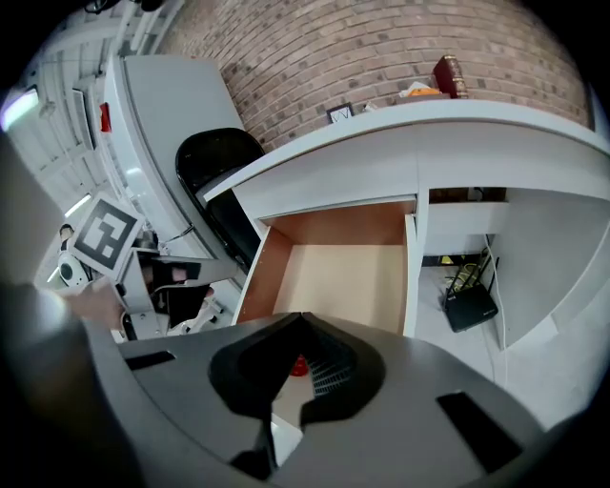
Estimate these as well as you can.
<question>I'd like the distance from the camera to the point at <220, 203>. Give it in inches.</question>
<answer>18.3 in</answer>
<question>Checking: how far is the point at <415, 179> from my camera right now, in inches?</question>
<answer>5.3 in</answer>
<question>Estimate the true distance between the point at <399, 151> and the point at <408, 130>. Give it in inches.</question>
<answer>1.0 in</answer>
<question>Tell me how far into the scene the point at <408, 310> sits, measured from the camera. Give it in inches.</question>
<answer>5.2 in</answer>
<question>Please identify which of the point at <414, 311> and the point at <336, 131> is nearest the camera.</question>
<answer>The point at <336, 131></answer>
